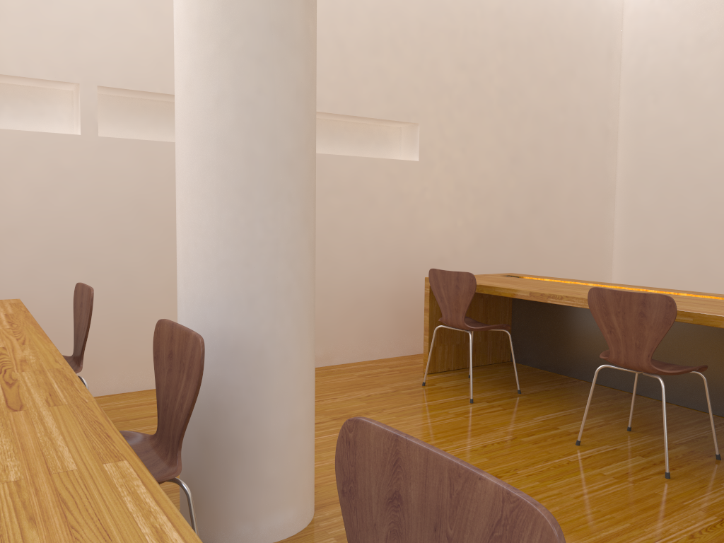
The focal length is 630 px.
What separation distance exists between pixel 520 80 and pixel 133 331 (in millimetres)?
3408

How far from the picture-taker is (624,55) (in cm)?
551

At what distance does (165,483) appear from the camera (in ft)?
7.45

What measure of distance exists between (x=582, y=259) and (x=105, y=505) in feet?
17.1

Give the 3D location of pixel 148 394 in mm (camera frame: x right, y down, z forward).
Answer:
(-1159, 671, 3410)

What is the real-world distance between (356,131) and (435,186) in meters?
0.69

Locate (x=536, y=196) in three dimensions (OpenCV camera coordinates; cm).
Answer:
(141, -61, 508)

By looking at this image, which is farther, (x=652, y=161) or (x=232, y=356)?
(x=652, y=161)

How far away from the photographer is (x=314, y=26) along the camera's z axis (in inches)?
74.5

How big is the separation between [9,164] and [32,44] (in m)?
0.60

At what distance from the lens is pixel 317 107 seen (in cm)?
396

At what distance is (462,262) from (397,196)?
2.52 feet

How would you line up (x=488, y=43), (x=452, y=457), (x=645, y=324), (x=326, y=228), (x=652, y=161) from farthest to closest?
(x=652, y=161)
(x=488, y=43)
(x=326, y=228)
(x=645, y=324)
(x=452, y=457)

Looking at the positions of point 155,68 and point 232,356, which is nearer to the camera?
point 232,356

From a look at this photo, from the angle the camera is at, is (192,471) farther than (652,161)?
No

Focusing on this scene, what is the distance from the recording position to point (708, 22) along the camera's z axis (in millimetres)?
4891

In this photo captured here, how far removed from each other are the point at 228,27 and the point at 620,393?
2.92 m

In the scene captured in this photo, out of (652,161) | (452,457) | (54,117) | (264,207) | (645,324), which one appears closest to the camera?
(452,457)

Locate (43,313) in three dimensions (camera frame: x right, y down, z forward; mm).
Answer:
(-1626, 215, 3200)

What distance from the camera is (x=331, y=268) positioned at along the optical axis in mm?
4097

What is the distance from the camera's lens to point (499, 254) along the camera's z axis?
4.91 meters

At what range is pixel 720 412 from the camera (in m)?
3.13

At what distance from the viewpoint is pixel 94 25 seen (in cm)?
323
